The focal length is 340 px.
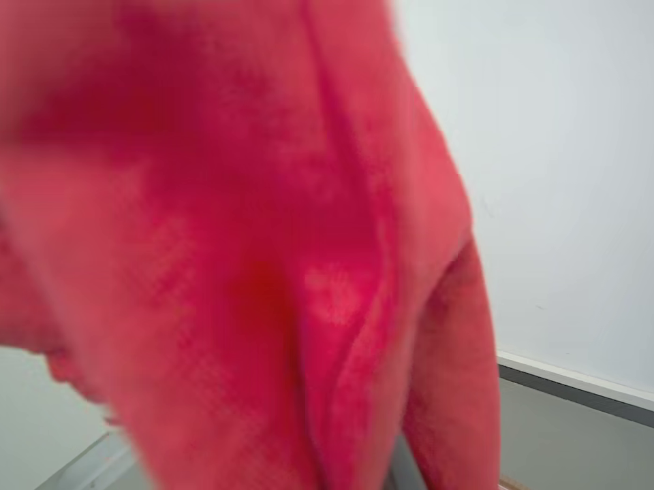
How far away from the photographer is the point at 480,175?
1.698 feet

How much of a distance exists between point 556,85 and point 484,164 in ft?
0.428

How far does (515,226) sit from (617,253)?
0.438 feet

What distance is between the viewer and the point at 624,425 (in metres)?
0.491

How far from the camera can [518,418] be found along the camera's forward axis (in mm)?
557

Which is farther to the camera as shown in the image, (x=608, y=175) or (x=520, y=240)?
(x=520, y=240)

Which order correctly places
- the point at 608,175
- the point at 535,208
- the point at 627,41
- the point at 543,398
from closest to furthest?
the point at 627,41
the point at 608,175
the point at 535,208
the point at 543,398

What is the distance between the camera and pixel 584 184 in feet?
1.404

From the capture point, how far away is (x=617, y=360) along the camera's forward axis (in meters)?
0.501

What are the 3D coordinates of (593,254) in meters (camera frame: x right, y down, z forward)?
(0.374, 0.013, 0.459)

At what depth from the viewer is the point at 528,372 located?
0.626 m

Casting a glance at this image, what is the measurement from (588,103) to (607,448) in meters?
0.501

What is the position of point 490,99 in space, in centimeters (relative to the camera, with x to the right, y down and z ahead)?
(22.0, -19.6, 45.9)

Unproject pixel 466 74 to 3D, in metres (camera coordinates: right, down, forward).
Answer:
(0.189, -0.231, 0.465)

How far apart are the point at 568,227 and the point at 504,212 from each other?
0.088 metres

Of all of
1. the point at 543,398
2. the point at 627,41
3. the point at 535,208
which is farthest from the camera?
the point at 543,398

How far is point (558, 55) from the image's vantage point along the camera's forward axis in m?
0.387

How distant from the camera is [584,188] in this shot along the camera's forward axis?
1.411ft

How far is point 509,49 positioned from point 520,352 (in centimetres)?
51.8

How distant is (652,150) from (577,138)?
0.077 metres

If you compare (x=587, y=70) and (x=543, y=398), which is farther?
(x=543, y=398)

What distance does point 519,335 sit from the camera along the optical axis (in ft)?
2.002
